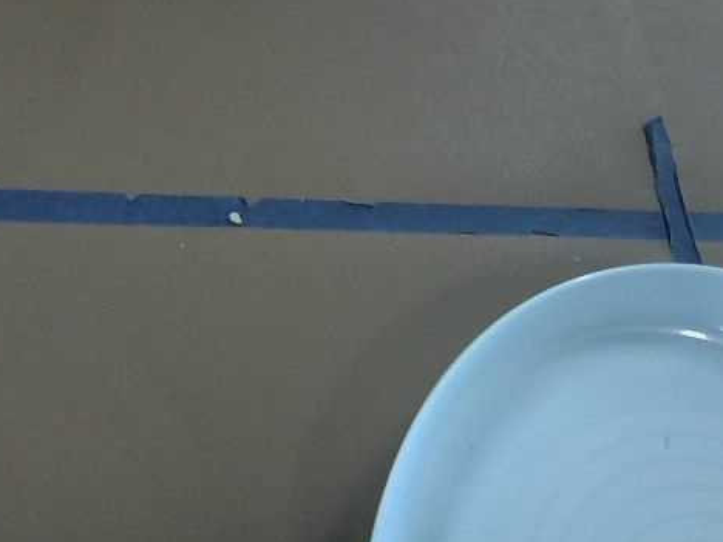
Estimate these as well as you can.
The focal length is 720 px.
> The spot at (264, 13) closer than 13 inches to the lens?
Yes.
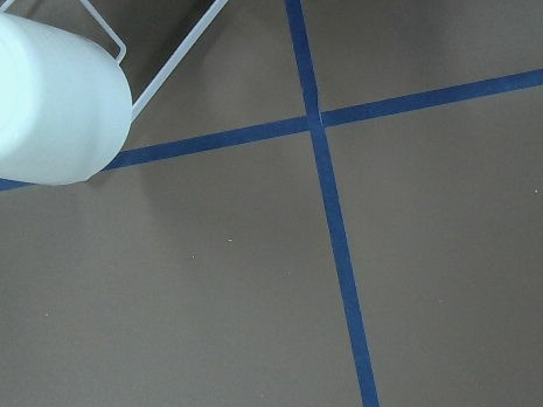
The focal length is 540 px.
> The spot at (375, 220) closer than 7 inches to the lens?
No.
